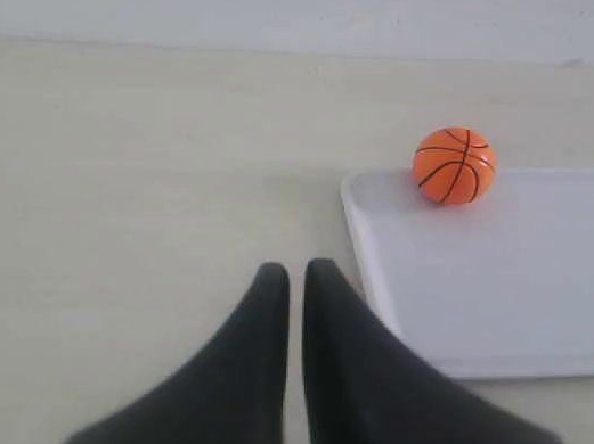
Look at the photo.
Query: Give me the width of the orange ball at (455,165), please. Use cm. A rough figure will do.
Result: around 6 cm
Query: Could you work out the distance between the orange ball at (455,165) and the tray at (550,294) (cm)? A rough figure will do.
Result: around 11 cm
